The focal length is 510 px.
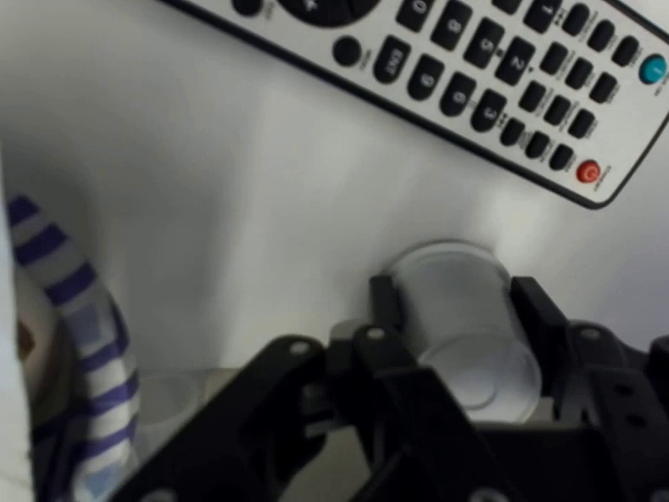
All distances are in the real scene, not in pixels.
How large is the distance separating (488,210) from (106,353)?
0.121 m

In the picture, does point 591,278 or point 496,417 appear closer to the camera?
point 496,417

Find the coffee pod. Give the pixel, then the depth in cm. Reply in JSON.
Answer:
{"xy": [465, 348], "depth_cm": 13.5}

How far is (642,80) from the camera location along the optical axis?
136mm

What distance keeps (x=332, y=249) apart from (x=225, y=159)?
0.145 ft

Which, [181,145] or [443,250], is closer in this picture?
[181,145]

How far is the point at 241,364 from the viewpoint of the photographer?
0.183 meters

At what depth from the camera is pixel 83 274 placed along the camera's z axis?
122 mm

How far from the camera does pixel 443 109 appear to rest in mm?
134

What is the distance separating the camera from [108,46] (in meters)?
0.133

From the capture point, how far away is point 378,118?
15.0cm

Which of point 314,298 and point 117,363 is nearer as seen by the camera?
point 117,363

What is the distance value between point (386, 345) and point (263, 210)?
62mm

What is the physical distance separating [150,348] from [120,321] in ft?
0.151

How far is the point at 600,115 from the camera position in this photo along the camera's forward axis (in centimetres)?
13.9

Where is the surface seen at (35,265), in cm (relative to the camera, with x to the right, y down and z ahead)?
(-6.7, 0.3, 11.9)

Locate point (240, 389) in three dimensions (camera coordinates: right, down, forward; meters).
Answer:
(-0.019, 0.028, 0.104)

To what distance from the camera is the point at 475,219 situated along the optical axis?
6.68 inches
